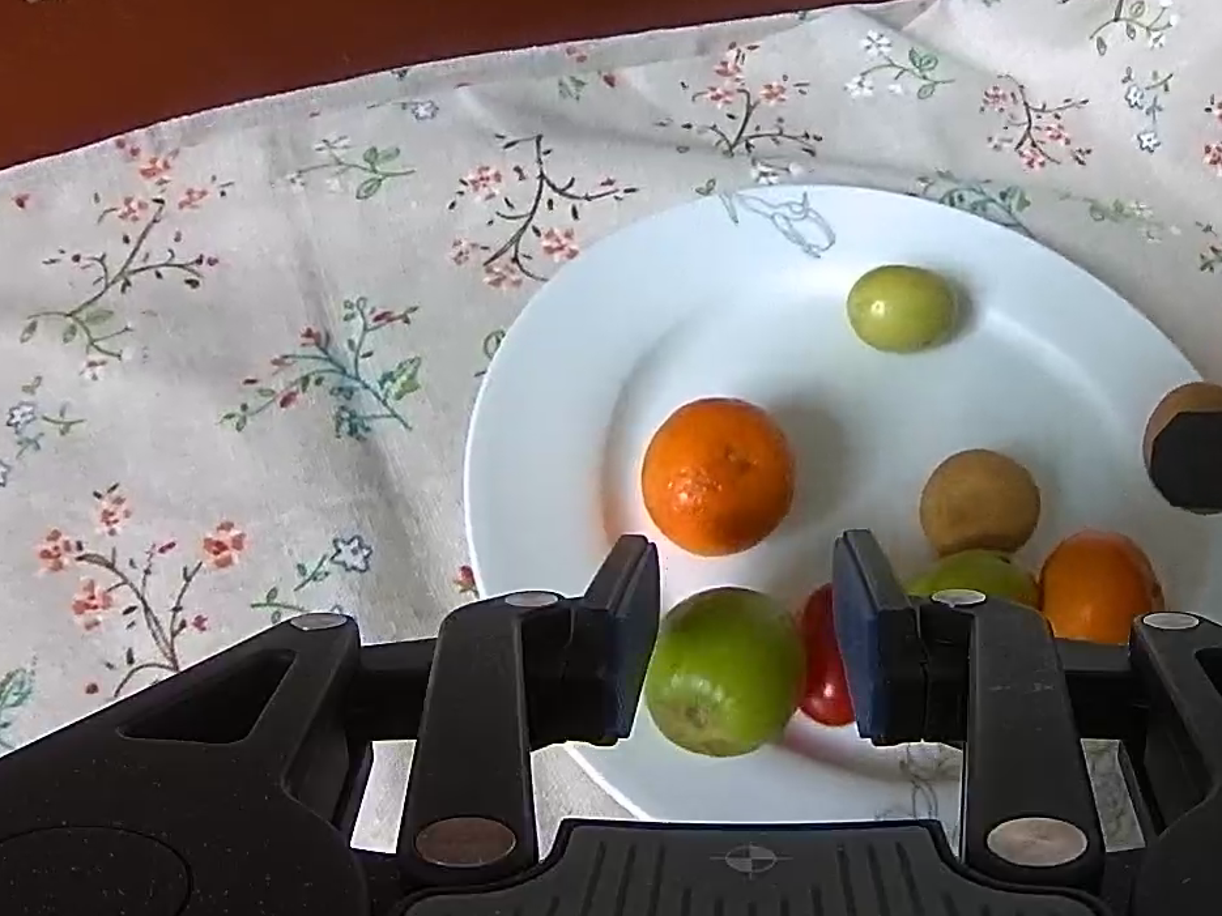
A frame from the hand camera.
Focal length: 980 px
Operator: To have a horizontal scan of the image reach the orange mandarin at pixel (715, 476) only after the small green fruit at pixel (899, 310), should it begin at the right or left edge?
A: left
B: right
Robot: B: right
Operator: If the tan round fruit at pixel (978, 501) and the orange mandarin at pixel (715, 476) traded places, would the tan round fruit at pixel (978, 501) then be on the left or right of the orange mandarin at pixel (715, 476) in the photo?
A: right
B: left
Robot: B: left
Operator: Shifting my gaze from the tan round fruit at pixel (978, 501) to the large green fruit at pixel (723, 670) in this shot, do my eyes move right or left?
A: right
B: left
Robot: B: left
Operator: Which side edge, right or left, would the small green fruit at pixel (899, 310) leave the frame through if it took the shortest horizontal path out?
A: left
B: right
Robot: B: right
